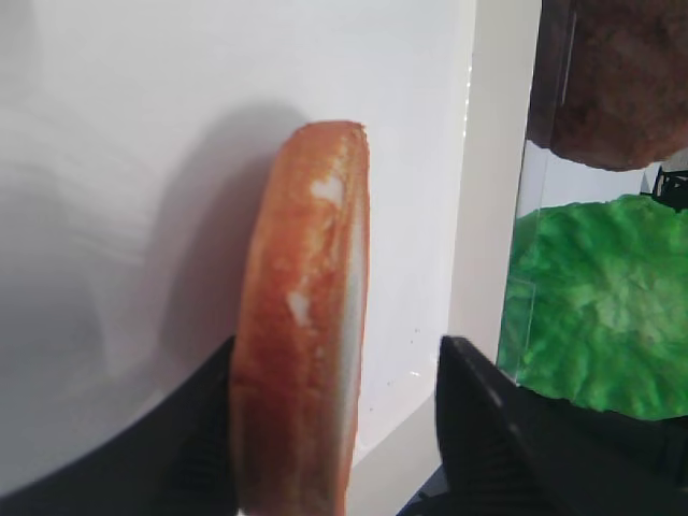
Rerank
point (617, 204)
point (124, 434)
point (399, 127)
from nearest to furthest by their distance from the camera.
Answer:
point (124, 434) → point (399, 127) → point (617, 204)

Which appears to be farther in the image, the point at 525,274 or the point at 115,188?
the point at 525,274

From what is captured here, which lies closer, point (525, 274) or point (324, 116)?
point (324, 116)

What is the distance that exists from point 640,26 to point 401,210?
11.5cm

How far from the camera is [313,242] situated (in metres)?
0.09

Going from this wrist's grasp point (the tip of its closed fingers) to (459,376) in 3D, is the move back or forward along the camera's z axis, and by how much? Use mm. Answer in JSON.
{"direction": "back", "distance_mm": 21}

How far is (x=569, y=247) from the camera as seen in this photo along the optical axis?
0.26 meters

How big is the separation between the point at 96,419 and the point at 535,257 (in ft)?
0.70

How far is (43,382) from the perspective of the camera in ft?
0.37

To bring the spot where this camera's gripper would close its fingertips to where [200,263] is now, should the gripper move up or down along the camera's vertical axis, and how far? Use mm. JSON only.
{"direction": "up", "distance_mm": 20}

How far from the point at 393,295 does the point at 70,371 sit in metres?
0.13

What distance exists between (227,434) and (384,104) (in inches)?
4.87

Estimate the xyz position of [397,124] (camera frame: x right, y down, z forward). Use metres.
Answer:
(0.019, -0.039, 0.189)

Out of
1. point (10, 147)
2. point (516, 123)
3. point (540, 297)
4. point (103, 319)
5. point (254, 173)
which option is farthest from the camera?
point (540, 297)

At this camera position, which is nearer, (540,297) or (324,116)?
(324,116)

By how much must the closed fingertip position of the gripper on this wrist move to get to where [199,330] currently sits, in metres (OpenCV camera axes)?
(-0.040, -0.002, 0.020)

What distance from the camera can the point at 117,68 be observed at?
0.11m

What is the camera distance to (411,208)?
0.686 ft

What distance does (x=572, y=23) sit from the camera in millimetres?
220

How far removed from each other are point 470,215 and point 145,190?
0.15 m

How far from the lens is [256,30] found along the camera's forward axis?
13.4cm

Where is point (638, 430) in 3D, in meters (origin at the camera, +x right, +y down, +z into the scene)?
(0.217, 0.145, 0.393)

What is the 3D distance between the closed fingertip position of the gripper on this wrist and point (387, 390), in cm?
11.6

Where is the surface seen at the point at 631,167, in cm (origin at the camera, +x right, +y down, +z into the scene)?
(11.5, -2.7, 21.3)

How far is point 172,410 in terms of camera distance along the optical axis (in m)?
0.08

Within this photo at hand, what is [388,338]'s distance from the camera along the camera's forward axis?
0.718 ft

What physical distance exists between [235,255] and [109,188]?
41 mm
